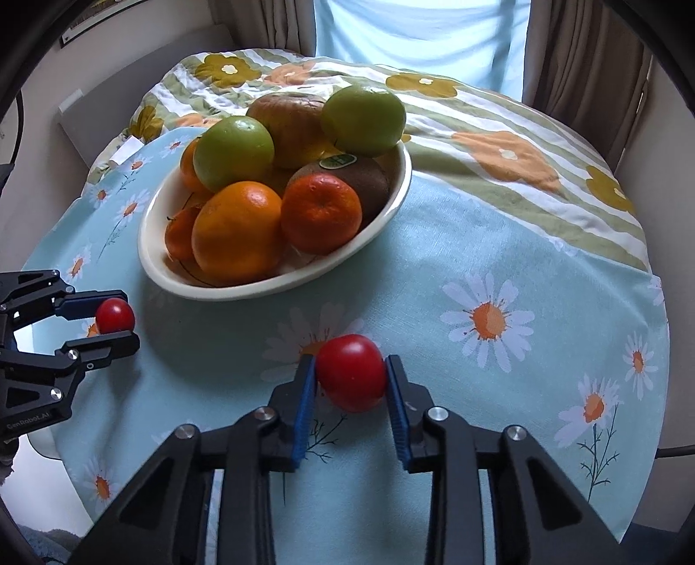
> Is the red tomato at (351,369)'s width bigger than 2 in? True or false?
false
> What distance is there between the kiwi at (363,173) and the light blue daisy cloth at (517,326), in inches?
around 4.9 in
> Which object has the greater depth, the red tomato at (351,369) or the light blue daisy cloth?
the light blue daisy cloth
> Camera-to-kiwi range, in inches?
around 5.5 in
